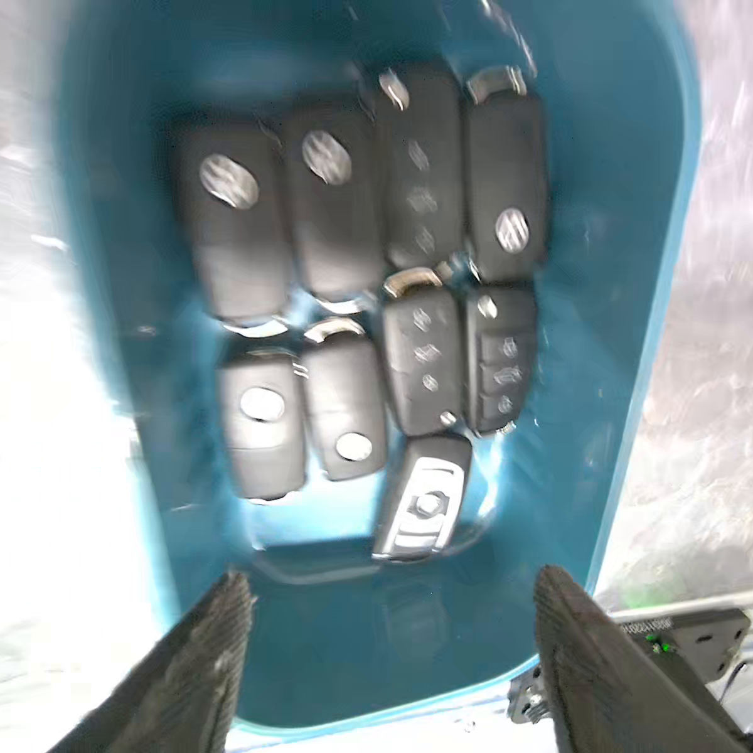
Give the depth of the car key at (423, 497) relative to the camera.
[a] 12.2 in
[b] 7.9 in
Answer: b
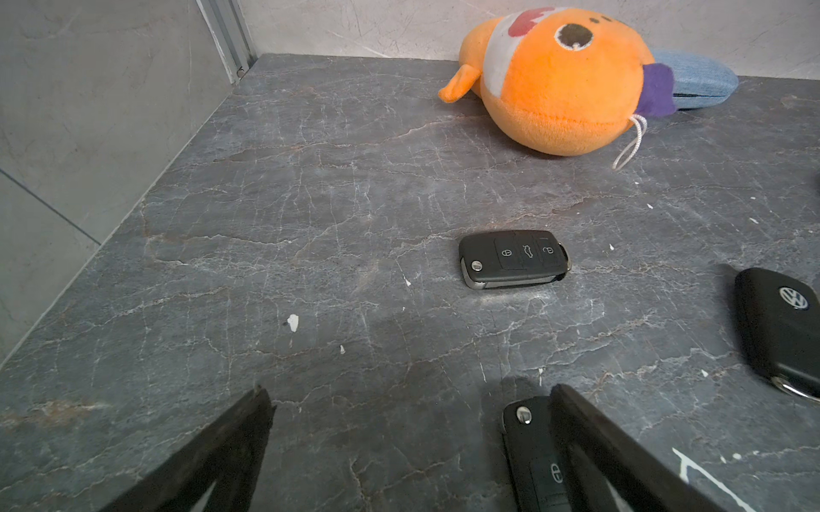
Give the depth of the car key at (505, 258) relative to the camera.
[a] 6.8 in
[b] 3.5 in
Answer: a
